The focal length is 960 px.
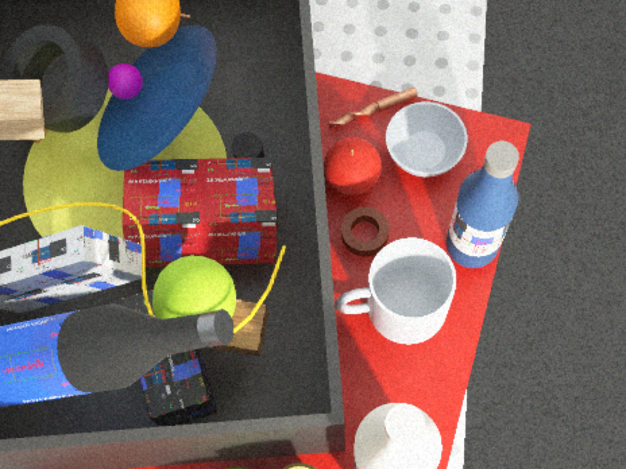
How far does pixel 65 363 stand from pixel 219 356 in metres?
0.244

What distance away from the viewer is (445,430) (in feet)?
3.337

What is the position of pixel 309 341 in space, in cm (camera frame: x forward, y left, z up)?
(105.4, 0.4, -11.8)

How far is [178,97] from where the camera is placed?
1.043m

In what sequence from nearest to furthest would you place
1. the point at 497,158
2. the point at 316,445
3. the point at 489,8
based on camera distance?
the point at 497,158 → the point at 316,445 → the point at 489,8

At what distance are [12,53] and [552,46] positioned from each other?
1.492m

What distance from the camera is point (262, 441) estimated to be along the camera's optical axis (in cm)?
91.1

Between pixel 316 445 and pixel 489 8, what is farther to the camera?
pixel 489 8

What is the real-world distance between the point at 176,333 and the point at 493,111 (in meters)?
1.520

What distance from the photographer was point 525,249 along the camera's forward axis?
2.065 meters

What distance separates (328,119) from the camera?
1155 millimetres

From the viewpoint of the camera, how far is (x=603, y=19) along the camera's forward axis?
2.262 m

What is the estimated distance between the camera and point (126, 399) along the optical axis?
103.9 cm

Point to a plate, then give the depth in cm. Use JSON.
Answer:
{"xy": [158, 100], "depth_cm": 107.0}

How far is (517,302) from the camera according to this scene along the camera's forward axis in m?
2.024

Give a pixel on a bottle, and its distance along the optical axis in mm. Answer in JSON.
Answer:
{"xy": [395, 454], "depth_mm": 774}

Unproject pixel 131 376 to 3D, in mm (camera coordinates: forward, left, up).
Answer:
(838, 159, -124)

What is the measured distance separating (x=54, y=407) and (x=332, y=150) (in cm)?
41.6

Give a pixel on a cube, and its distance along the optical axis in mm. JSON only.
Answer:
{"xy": [18, 109], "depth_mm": 992}
